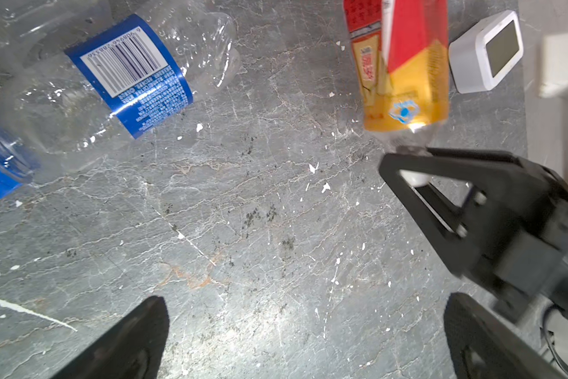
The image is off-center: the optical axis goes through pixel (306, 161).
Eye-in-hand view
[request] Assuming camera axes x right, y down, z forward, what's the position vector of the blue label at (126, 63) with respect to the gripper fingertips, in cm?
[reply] (-9.6, -9.5, 5.9)
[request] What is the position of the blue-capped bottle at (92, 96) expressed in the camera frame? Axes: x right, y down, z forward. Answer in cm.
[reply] (-11.0, -2.6, 14.6)
